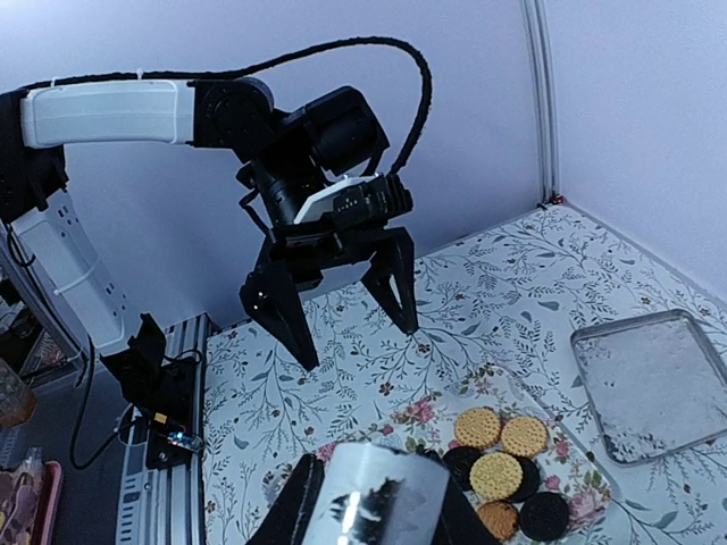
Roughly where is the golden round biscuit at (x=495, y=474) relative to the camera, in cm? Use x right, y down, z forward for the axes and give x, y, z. [11.8, 18.3, 30.3]
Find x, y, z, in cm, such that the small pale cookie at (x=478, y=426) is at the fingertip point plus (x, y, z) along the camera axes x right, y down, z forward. [11.4, 10.5, 26.6]
